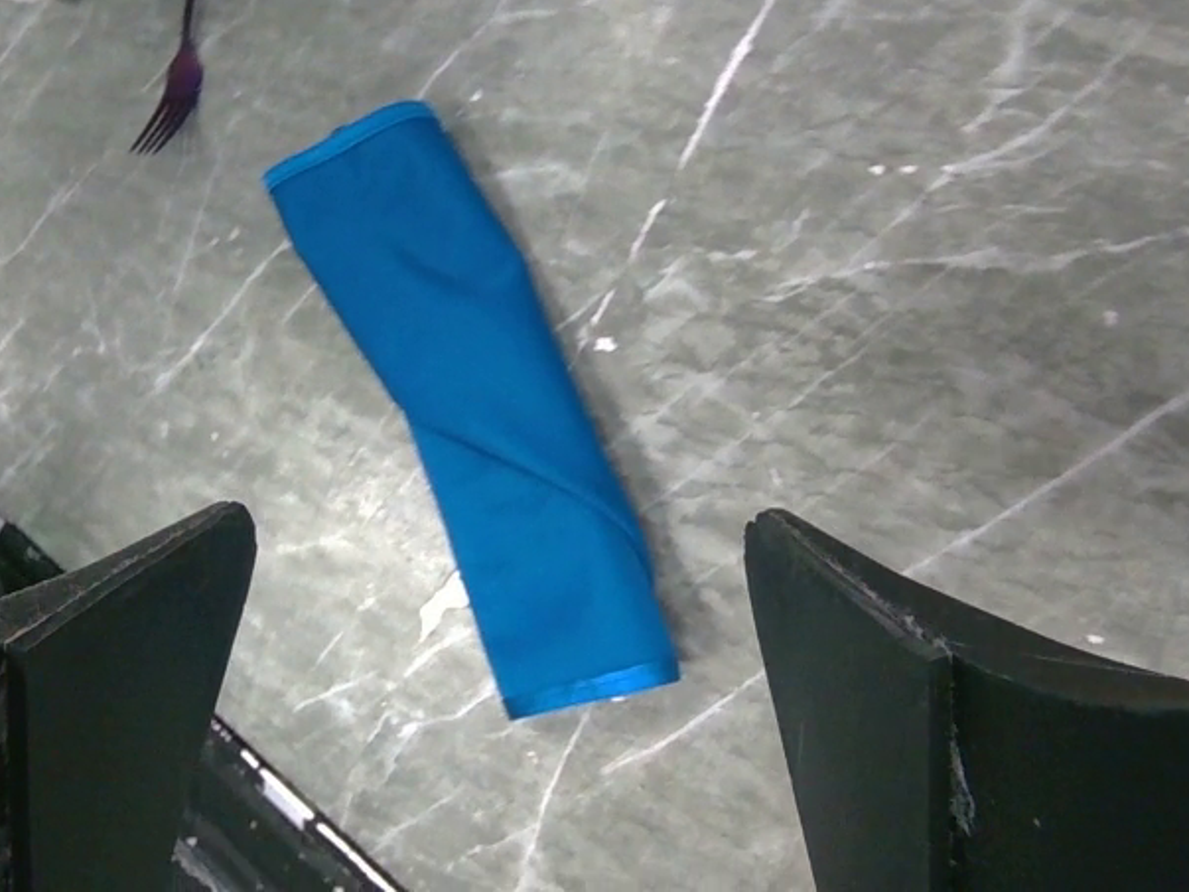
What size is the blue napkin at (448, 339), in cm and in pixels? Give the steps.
Actual size ~ 25.6 cm
Endpoints: (350, 125), (612, 696)
Size in the image = sqrt((612 - 350)**2 + (696 - 125)**2) = 628 px
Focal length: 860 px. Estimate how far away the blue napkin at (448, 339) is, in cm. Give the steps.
Depth = focal length * actual size / size in the image = 860 * 25.6 / 628 = 35.1 cm
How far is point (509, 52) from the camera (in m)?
0.376
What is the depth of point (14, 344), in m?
0.490
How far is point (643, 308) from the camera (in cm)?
34.9
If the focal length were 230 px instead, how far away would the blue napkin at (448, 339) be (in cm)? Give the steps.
Depth = focal length * actual size / size in the image = 230 * 25.6 / 628 = 9.4 cm
